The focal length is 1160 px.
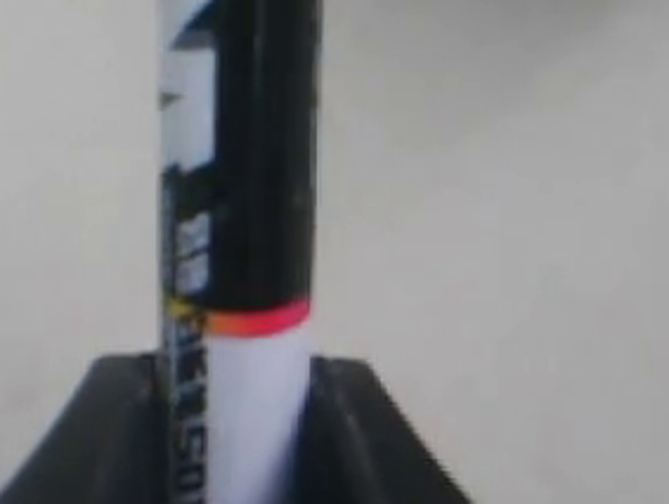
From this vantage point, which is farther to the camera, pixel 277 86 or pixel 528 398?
pixel 528 398

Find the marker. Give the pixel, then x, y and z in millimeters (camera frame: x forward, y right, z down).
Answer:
[239,95], at (89, -7, -12)

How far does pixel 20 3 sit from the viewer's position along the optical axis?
8.31 inches

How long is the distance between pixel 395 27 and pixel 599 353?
0.198 ft

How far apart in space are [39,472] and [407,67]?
0.115 metres

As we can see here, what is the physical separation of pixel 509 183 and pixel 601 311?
0.024m

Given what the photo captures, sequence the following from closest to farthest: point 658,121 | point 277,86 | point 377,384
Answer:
1. point 277,86
2. point 377,384
3. point 658,121

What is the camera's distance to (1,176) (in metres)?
0.217

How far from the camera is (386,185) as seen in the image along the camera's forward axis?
0.194m

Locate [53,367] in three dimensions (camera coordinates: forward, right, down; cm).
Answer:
(21.9, -5.3, 2.2)

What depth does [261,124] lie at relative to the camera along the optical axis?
9.0 centimetres

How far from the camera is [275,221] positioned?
0.094 meters

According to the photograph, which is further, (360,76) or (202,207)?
(360,76)

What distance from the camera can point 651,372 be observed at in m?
0.185

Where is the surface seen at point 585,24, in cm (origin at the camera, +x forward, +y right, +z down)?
(18.1, 3.8, -3.5)

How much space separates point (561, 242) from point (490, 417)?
0.101 feet

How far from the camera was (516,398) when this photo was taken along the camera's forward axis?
0.192 metres

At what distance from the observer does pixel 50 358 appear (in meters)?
0.218
